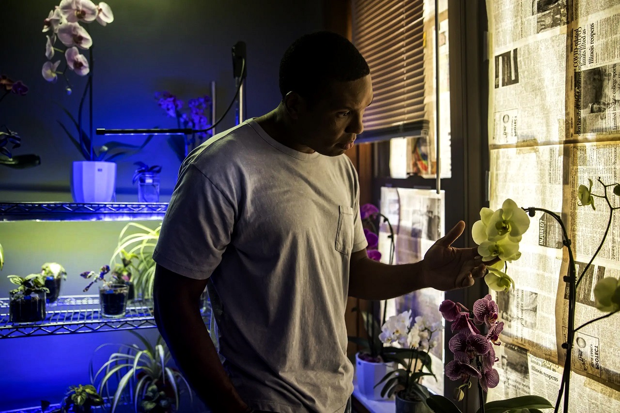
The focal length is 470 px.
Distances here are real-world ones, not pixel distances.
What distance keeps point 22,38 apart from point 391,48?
1.61 m

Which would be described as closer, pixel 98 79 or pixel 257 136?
pixel 257 136

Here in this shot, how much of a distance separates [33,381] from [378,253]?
166cm

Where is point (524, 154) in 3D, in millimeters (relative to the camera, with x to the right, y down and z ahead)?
(574, -139, 1259)

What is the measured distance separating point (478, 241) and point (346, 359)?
0.41 meters

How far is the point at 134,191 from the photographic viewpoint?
2.26 m

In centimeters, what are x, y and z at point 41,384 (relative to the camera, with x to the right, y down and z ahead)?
(-121, 80, 212)

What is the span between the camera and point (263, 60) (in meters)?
2.49

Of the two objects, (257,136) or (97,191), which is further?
(97,191)

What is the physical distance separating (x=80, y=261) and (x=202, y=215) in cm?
156

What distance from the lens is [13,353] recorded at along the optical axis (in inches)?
82.1

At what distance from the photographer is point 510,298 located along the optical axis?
131cm

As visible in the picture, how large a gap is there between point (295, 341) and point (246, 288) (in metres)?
0.15

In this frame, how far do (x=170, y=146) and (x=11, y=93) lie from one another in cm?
70

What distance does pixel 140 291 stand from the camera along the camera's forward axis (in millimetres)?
2031

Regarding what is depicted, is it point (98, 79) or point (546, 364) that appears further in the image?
point (98, 79)

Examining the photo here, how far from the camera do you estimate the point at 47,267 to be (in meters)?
1.90

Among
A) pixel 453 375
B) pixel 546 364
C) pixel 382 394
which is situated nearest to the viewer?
pixel 453 375

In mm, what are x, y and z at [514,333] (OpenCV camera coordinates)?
(564, 350, 1295)

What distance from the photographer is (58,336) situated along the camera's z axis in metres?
2.14

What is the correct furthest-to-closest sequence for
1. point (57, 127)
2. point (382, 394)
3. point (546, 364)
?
point (57, 127), point (382, 394), point (546, 364)

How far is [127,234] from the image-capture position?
2250mm

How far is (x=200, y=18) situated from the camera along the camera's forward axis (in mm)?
2357
